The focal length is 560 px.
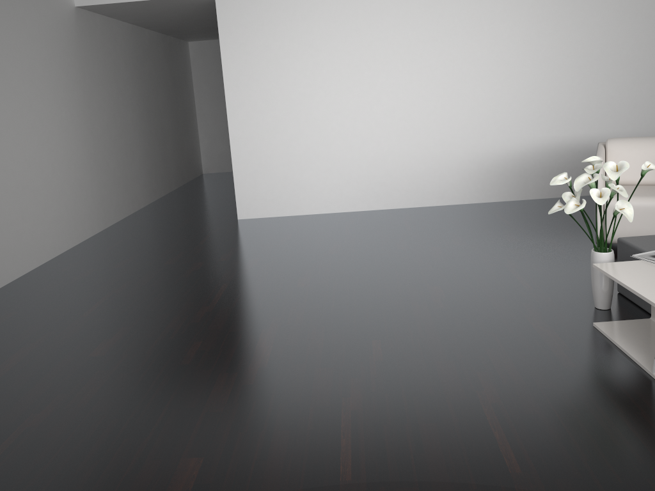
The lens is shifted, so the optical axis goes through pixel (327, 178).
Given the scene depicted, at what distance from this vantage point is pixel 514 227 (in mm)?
4692

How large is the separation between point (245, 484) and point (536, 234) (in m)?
3.28

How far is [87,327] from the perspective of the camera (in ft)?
10.6

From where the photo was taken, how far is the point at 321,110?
565 cm

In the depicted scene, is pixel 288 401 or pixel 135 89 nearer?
pixel 288 401

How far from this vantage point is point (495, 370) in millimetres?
2401

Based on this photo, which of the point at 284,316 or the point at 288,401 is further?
the point at 284,316

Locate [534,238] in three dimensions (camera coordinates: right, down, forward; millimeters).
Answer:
(1584, 466, 4312)

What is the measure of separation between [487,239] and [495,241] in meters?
0.08

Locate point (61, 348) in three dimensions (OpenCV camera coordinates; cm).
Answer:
(-141, 90, 298)

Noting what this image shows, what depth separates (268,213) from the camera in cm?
583

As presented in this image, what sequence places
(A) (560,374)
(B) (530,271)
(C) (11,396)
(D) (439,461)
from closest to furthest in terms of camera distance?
(D) (439,461) → (A) (560,374) → (C) (11,396) → (B) (530,271)

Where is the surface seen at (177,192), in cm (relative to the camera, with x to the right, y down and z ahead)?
(-213, 20, 802)

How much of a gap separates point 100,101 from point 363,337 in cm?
440

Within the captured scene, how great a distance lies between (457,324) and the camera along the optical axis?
2.89 metres

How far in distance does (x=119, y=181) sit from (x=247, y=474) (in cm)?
504

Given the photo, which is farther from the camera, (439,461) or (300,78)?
(300,78)

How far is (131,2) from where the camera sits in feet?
18.4

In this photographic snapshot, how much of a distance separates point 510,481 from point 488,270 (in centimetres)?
203

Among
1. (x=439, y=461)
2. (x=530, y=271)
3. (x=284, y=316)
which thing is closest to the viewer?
(x=439, y=461)

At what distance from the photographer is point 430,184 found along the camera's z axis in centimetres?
572

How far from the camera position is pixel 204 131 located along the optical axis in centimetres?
975

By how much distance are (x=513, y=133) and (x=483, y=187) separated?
60 cm
